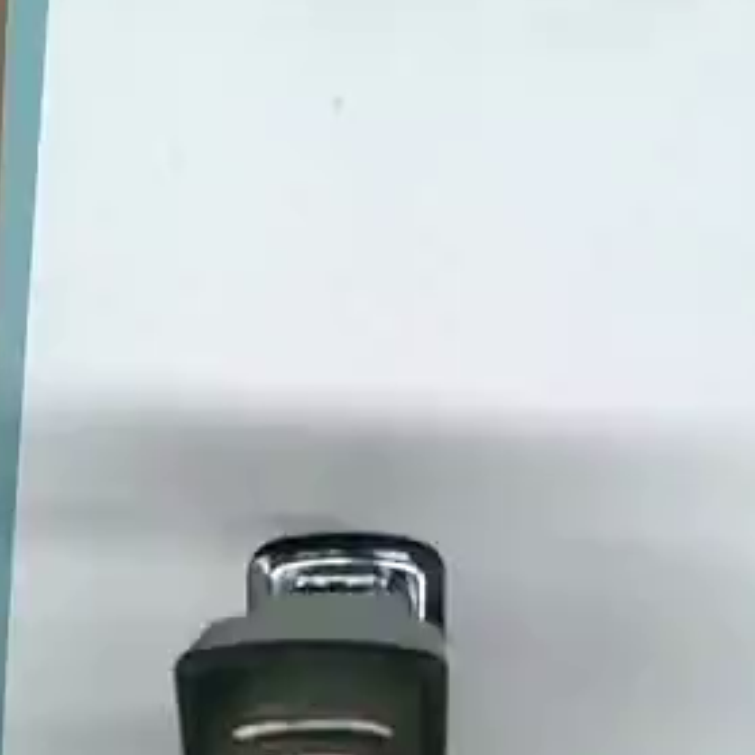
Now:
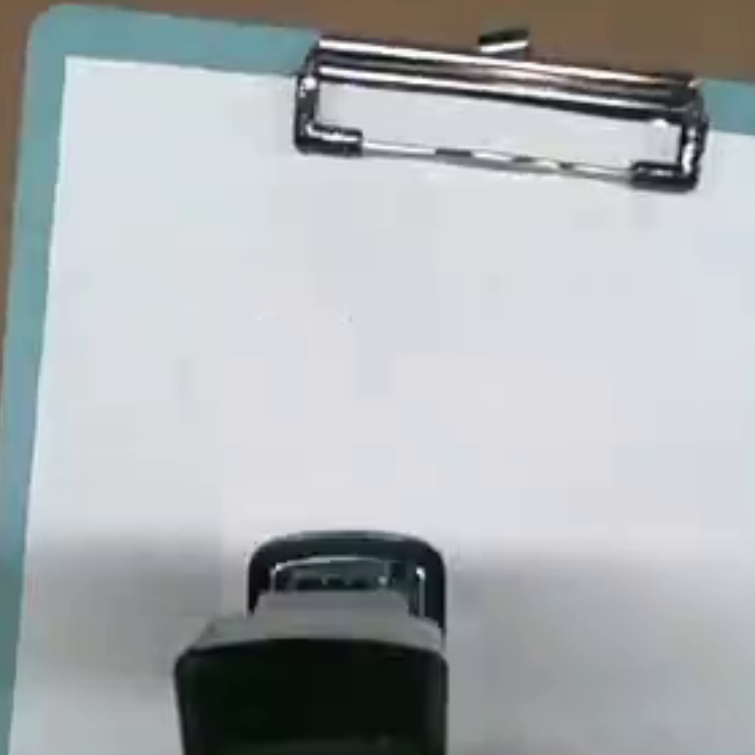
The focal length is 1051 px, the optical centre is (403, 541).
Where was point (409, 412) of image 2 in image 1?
[397, 201]
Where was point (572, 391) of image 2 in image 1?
[552, 183]
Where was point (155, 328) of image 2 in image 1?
[152, 112]
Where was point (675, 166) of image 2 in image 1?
out of view
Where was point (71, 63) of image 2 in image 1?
out of view
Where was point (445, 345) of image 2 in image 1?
[432, 134]
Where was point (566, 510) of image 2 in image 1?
[543, 299]
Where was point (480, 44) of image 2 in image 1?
out of view
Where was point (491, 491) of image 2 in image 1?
[472, 279]
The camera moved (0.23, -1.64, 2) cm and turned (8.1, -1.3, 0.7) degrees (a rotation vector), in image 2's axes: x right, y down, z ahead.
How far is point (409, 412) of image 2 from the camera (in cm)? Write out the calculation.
Same point in image 1: (397, 201)
Lens distortion: small
Corrected for the turn = (397, 201) rotated by (-8.1, 1.3, -0.7) degrees = (418, 359)
Parallax in y = 359 − 412 = -53 px
Pixels from centre = 359 − 541 = -182 px
Depth = (focal length × move down − pixels from centre × move ahead) / parallax = (1051 × (-1.64) − (-182) × 2) / (-53) = (-1723.64 − (-364)) / (-53) = -1359.64 / (-53) = 25.7 cm
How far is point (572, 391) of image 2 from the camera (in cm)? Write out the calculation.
Same point in image 1: (552, 183)
Lens distortion: small
Corrected for the turn = (552, 183) rotated by (-8.1, 1.3, -0.7) degrees = (567, 339)
Parallax in y = 339 − 391 = -52 px
Pixels from centre = 339 − 541 = -202 px
Depth = (focal length × move down − pixels from centre × move ahead) / parallax = (1051 × (-1.64) − (-202) × 2) / (-52) = (-1723.64 − (-404)) / (-52) = -1319.64 / (-52) = 25.4 cm
